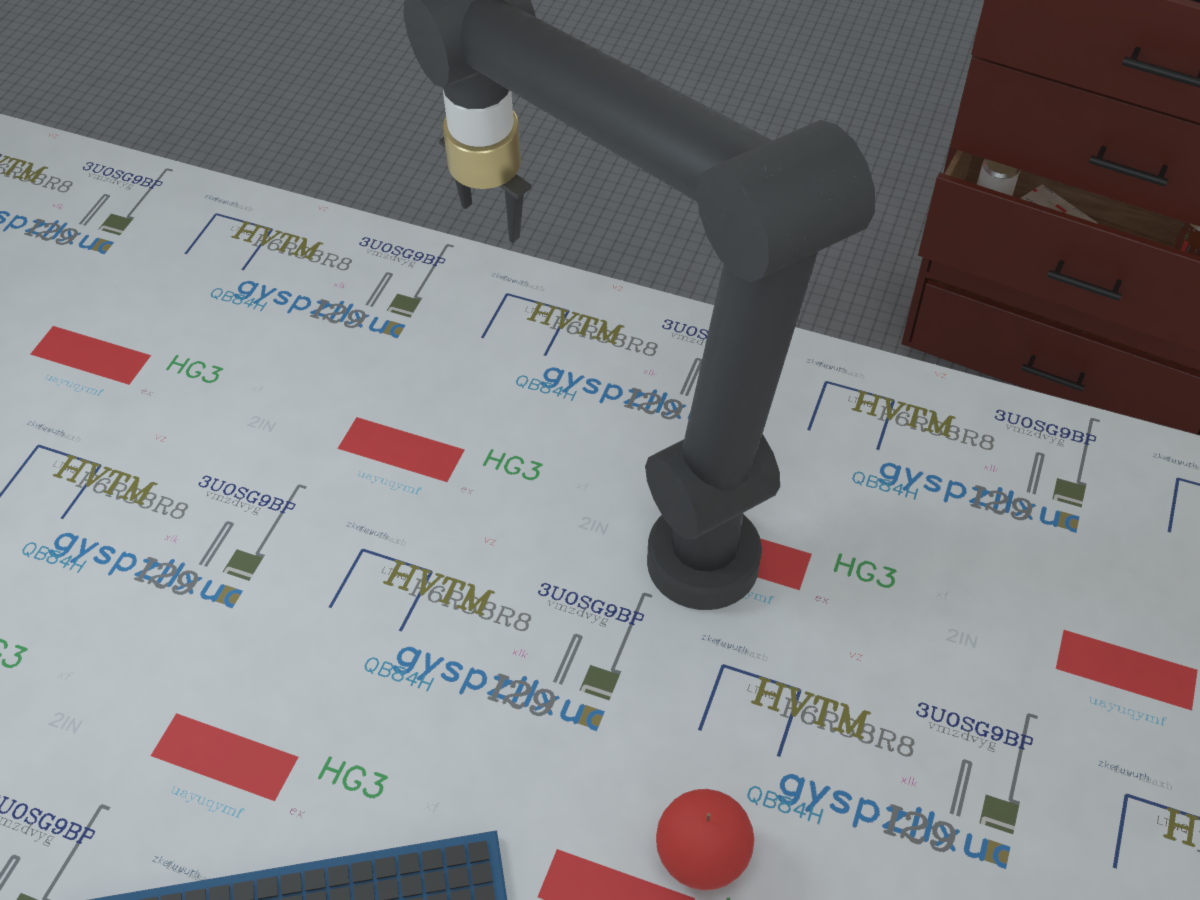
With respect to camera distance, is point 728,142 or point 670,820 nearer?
point 728,142

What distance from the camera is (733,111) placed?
295.5cm

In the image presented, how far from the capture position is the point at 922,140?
290.4cm

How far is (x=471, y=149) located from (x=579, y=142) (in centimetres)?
155.8

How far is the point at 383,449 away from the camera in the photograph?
1.49 m

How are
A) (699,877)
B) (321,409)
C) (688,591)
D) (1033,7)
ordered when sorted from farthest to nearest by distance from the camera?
1. (1033,7)
2. (321,409)
3. (688,591)
4. (699,877)

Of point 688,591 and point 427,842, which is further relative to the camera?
point 688,591

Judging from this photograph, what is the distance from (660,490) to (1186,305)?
1.09 m

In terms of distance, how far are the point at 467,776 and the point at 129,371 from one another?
1.945ft

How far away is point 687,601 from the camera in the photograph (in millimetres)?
1366

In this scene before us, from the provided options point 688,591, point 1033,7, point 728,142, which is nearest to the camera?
point 728,142

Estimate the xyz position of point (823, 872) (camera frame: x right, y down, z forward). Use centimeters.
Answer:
(18.4, 34.7, 122.3)

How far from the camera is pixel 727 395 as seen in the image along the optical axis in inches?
44.94

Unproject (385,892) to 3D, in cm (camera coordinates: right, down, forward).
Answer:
(-17.2, 35.5, 119.3)

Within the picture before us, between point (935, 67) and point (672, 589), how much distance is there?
2009mm

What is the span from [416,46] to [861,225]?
493 mm

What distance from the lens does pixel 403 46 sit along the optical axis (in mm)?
3077

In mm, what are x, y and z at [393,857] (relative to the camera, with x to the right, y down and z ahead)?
(-168, 332, 1211)

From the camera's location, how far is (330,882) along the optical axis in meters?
1.20

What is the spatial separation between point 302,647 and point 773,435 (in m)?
0.51

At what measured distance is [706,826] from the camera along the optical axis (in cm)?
116.9

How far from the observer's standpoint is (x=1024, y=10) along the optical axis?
1.88m

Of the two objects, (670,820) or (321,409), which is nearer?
(670,820)
